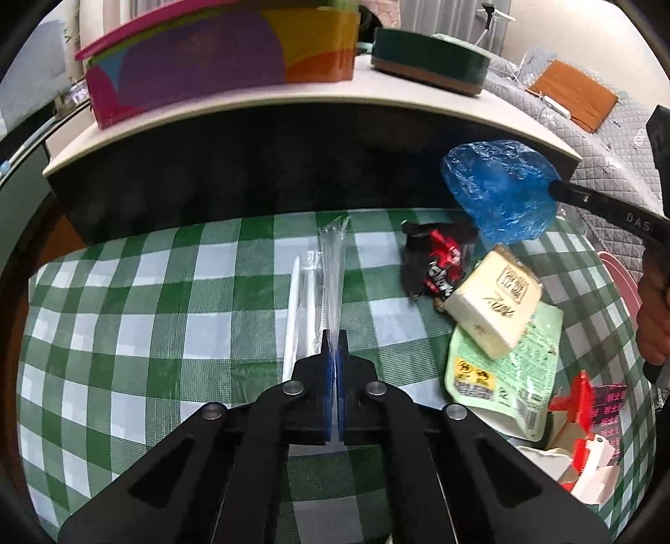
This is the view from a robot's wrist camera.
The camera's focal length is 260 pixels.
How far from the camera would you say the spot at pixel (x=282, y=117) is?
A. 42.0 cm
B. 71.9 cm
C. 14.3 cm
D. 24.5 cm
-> C.
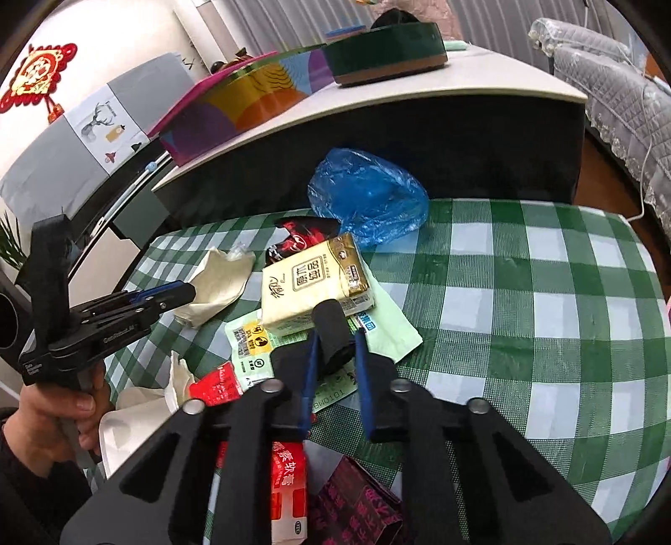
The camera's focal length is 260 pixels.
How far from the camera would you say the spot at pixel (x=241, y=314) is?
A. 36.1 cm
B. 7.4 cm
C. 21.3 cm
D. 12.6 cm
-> C.
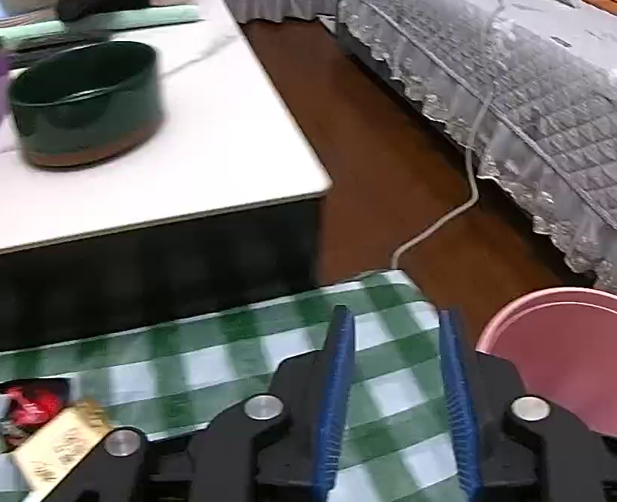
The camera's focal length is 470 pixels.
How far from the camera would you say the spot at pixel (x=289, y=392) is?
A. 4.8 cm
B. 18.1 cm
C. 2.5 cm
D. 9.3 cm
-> D.
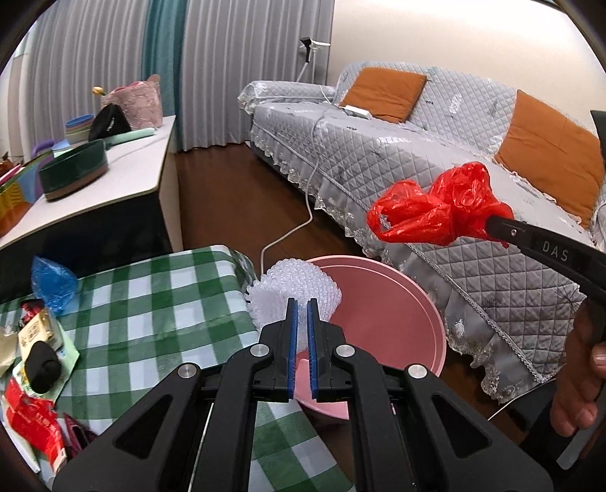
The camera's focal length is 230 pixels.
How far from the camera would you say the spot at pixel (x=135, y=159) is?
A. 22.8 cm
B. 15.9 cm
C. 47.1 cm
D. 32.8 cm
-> D.
